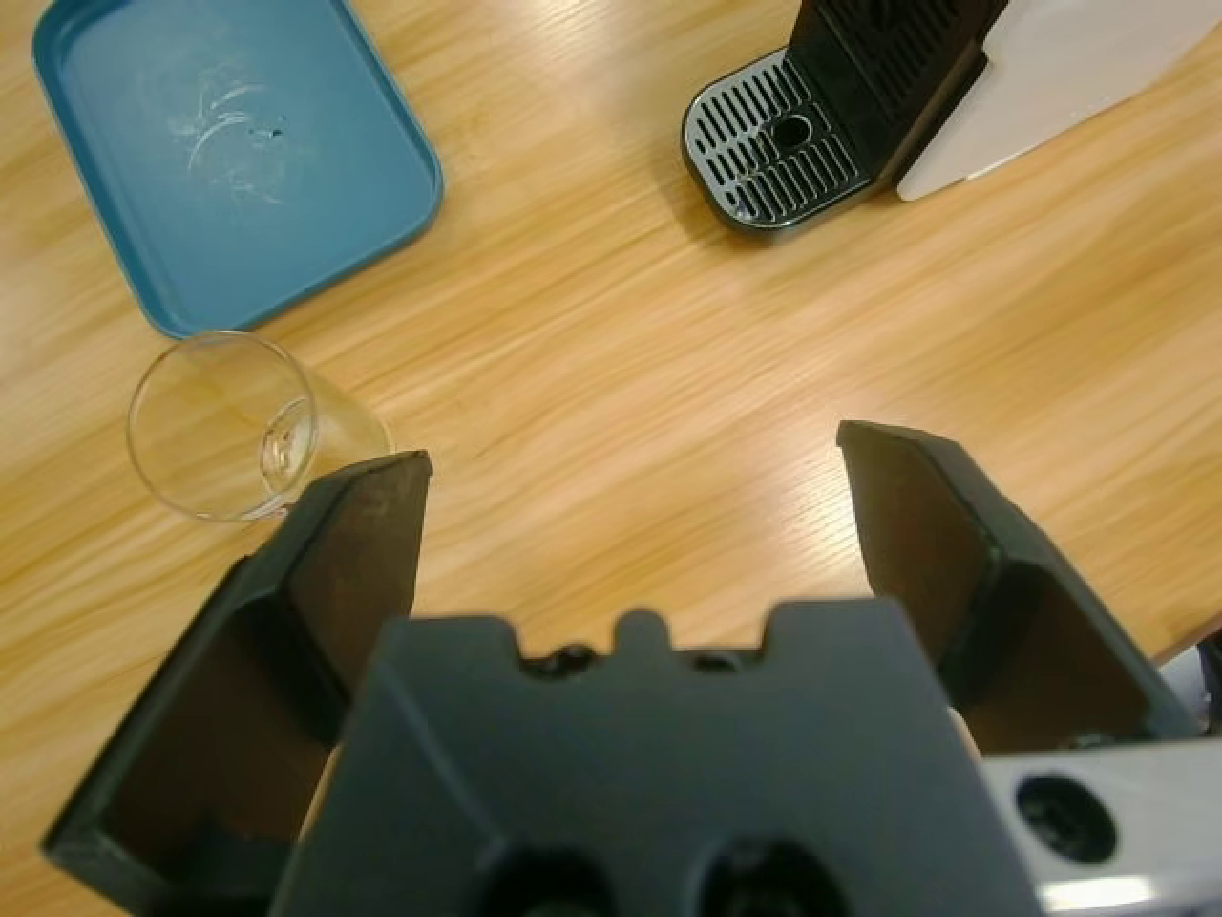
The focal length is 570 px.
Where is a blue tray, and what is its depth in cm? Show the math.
Position in the image: (212, 146)
Edges: (88, 195), (376, 58)
Size in the image = √((376 - 88)² + (195 - 58)²) = 319 px
Actual size ≈ 17.1 cm
Distance = focal length × actual size / size in the image = 570 × 17.1 / 319 = 30.6 cm
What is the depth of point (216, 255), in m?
0.297
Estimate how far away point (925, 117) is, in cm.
23.8
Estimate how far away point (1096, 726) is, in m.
0.065
